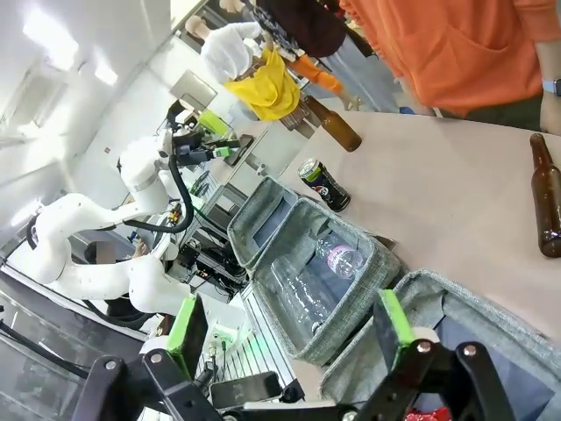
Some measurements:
In the actual world, the point at (x=56, y=167) is how far from the point at (x=364, y=232)? A rough figure will do. Reply in plain English.
Answer:
The distance from the point at (x=56, y=167) to the point at (x=364, y=232) is 15 feet.
Tell me how far into the scene the point at (x=56, y=167) sits, measured from the camera. A rough figure will do. Reply in plain English.
Answer:
The point at (x=56, y=167) appears at a camera distance of 12 feet.
the depth at the point at (x=157, y=103)? A rough figure will do. Reply in plain English.
Answer:
The z-distance from the camera to the point at (x=157, y=103) is 16 feet.
need distance the point at (x=453, y=188) to the point at (x=375, y=68)
A rough figure will do. Reply in plain English.
Answer:
The point at (x=453, y=188) and the point at (x=375, y=68) are 6 feet apart.
